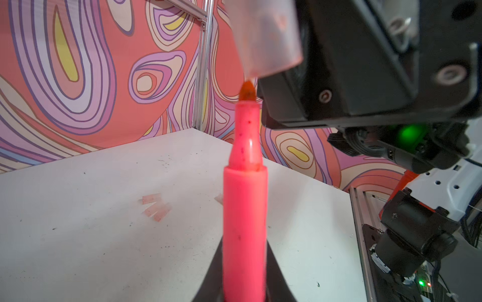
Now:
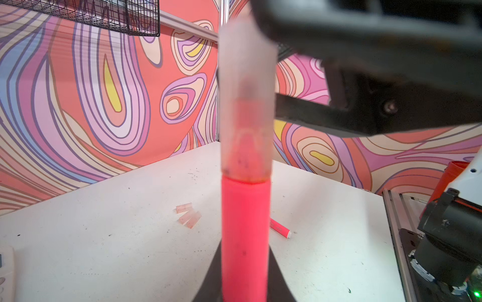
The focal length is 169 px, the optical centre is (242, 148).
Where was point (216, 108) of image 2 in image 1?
[194, 92]
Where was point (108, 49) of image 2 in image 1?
[60, 0]
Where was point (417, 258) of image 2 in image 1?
[376, 251]
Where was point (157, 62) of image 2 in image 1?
[127, 28]
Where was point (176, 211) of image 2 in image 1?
[142, 202]
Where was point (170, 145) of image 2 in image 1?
[139, 127]
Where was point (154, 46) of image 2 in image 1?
[124, 9]
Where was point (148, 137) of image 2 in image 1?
[113, 116]
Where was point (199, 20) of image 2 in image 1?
out of view
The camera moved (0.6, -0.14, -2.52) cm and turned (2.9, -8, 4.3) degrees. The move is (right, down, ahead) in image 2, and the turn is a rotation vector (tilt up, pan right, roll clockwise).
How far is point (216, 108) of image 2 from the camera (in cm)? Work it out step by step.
Same point in image 1: (194, 92)
Lens distortion: small
Without the rotation = (194, 92) rotated by (-2.9, 8, -4.3) degrees = (216, 106)
Disparity in y = 106 - 108 = -2 px, too small to triangulate
Estimated depth ≈ 87.9 cm
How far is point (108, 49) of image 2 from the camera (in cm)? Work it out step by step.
Same point in image 1: (60, 0)
Lens distortion: small, but non-square pixels can throw off triangulation
Estimated depth ≈ 47.5 cm
